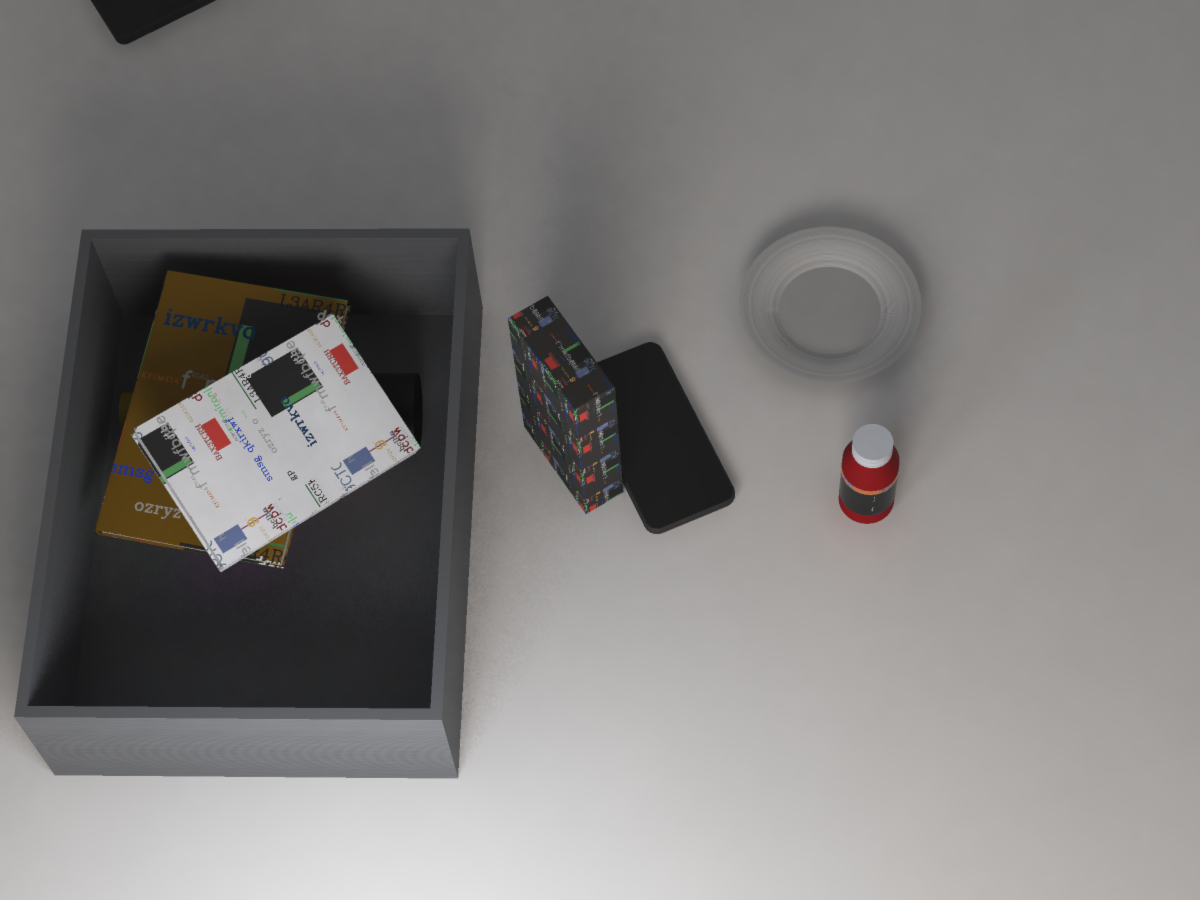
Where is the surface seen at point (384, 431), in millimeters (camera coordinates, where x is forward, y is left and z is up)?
(1866, 161, 14)

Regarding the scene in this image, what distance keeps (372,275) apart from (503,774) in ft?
1.344

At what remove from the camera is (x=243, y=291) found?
6.259ft

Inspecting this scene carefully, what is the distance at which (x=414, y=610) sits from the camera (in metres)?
1.896

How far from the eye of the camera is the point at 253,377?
1.847 metres

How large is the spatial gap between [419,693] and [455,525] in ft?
0.458

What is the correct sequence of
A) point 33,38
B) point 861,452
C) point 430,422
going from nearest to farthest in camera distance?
point 861,452, point 430,422, point 33,38

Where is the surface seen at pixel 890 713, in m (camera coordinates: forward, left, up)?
(1.845, -0.214, -0.194)

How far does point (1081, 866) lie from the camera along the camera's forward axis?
5.860 feet

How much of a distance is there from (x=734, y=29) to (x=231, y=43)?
432mm

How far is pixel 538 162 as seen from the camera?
2079 mm

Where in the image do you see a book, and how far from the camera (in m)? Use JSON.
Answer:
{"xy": [275, 442], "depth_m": 1.839}

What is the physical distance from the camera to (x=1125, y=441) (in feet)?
6.359

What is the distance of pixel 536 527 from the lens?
1.927 metres

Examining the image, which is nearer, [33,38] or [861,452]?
[861,452]

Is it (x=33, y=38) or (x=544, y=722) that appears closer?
(x=544, y=722)

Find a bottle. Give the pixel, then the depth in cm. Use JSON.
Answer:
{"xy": [869, 475], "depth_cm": 185.1}

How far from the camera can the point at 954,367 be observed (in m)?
1.974

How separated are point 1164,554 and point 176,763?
2.476ft
